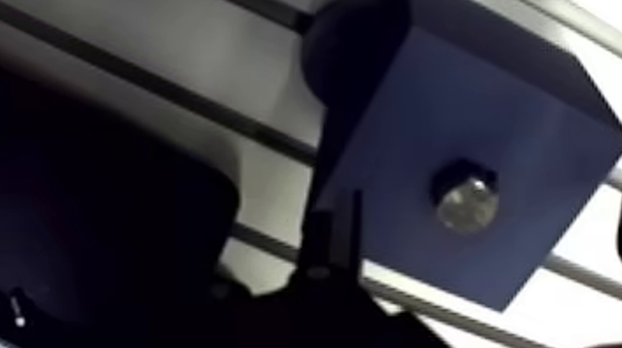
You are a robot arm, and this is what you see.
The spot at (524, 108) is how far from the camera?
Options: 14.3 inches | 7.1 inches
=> 7.1 inches
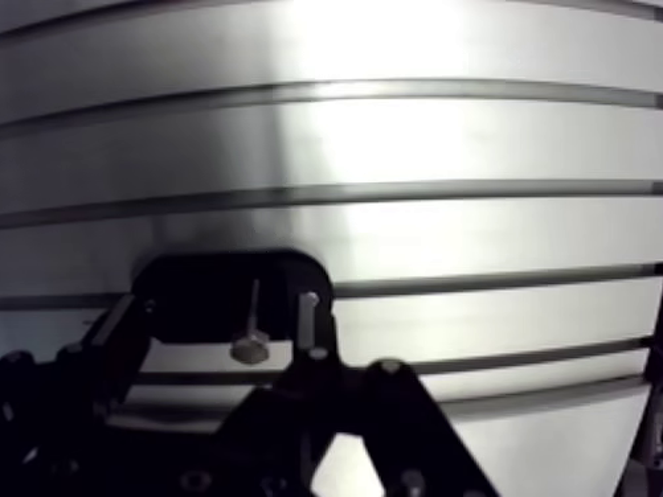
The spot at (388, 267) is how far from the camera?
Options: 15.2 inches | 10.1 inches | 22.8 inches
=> 10.1 inches
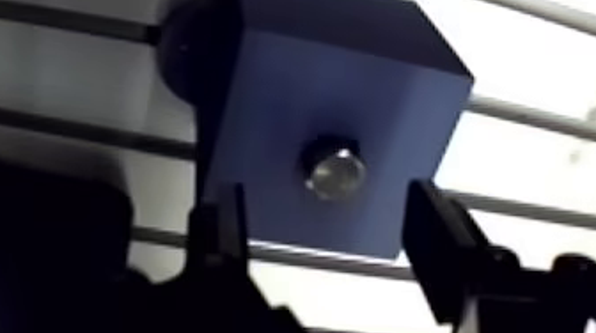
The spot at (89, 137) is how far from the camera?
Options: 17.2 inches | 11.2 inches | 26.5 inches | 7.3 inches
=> 11.2 inches
